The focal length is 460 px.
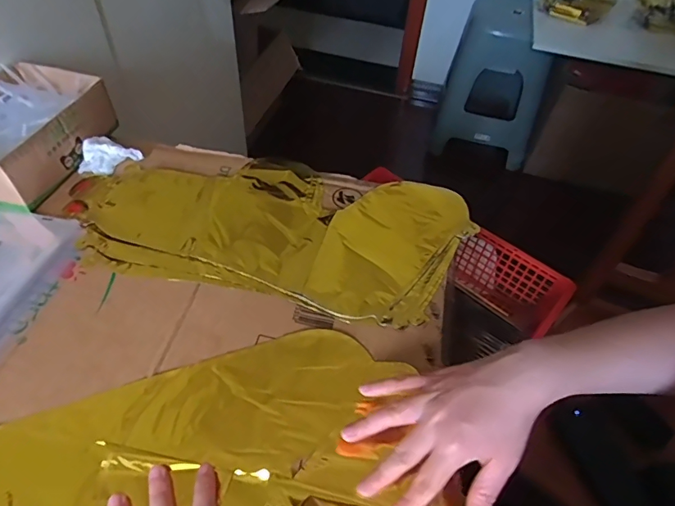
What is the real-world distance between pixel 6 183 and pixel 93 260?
12.4cm

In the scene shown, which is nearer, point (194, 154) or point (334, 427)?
point (334, 427)

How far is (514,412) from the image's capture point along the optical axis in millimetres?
331

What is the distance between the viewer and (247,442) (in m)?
0.369

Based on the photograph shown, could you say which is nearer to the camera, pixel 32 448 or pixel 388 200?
pixel 32 448

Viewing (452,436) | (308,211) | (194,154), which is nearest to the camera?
(452,436)

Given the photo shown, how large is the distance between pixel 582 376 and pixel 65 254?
50.3 centimetres

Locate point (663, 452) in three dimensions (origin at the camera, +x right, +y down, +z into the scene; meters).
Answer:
(0.517, 0.317, 0.733)

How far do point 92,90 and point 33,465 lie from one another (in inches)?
16.90

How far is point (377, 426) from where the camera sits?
360 millimetres

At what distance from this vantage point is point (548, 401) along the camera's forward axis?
0.343 m

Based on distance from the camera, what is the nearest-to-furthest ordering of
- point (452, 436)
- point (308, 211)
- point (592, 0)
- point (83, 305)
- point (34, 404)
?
point (452, 436)
point (34, 404)
point (83, 305)
point (308, 211)
point (592, 0)

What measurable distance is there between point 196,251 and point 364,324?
193mm

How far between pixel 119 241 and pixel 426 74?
204.3 centimetres

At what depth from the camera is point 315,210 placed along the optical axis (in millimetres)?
537

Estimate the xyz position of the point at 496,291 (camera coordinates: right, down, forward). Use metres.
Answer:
(0.338, 0.081, 0.979)

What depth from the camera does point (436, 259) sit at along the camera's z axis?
509 millimetres

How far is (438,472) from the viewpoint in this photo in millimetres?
334

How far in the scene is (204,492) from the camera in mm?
335

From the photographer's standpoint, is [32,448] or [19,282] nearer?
[32,448]

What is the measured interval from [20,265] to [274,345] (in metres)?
0.280

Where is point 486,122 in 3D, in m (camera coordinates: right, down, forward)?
(0.602, -0.528, 1.865)

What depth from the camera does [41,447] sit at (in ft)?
1.174
